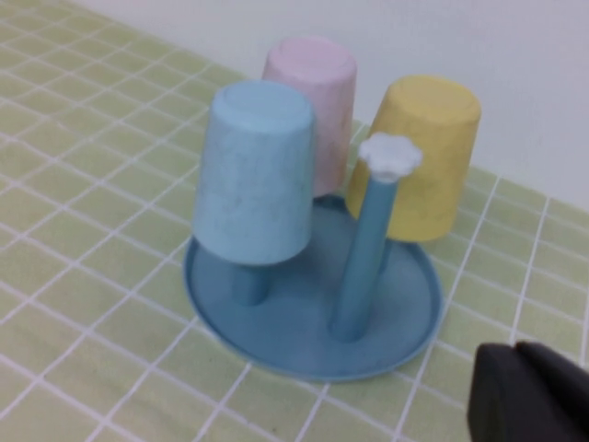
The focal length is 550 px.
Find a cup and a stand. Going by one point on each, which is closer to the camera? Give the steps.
Cup: pixel (253, 170), depth: about 29.7 cm
Stand: pixel (277, 340), depth: about 36.9 cm
Compare the depths: 29.7 < 36.9
Answer: cup
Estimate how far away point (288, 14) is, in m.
0.577
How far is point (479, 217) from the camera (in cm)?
50.7
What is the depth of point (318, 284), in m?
0.411
